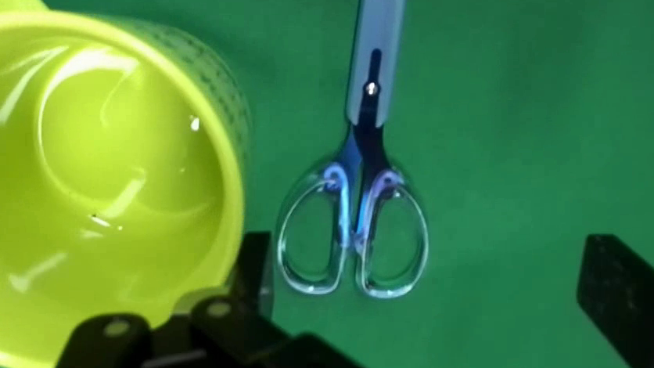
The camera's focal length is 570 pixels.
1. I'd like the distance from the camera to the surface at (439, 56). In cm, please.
22.6 cm
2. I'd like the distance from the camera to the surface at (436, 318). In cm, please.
25.4 cm
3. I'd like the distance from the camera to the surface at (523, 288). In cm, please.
25.5 cm
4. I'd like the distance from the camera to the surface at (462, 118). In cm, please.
23.3 cm
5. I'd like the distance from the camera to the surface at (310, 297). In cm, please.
24.6 cm
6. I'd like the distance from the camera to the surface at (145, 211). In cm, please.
22.4 cm
